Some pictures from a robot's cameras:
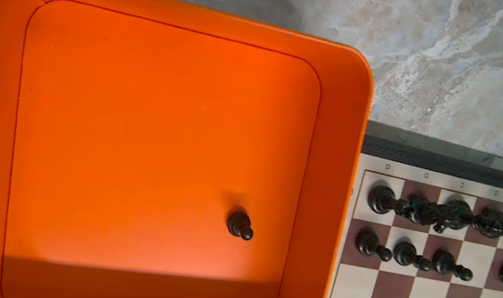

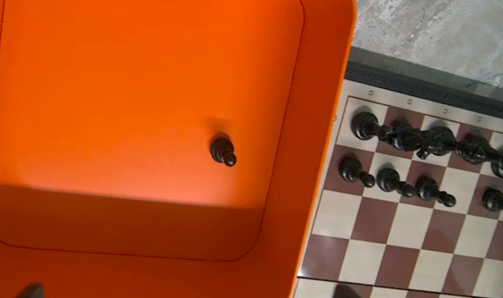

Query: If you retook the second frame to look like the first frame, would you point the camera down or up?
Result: up
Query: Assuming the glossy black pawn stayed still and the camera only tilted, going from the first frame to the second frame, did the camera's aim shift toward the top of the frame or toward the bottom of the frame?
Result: toward the bottom of the frame
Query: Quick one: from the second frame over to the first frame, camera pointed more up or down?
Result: up
